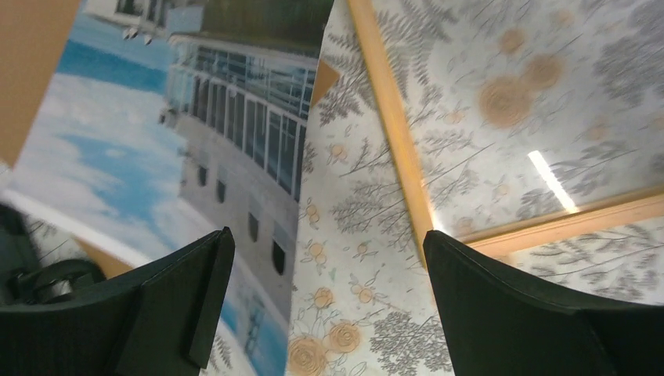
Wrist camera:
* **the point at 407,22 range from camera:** 31.2cm
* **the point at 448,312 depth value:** 12.0cm
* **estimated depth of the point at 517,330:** 7.5cm
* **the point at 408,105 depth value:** 30.6cm
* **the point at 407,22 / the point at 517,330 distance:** 30.4cm
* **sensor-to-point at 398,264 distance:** 29.9cm
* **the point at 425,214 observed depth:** 29.4cm
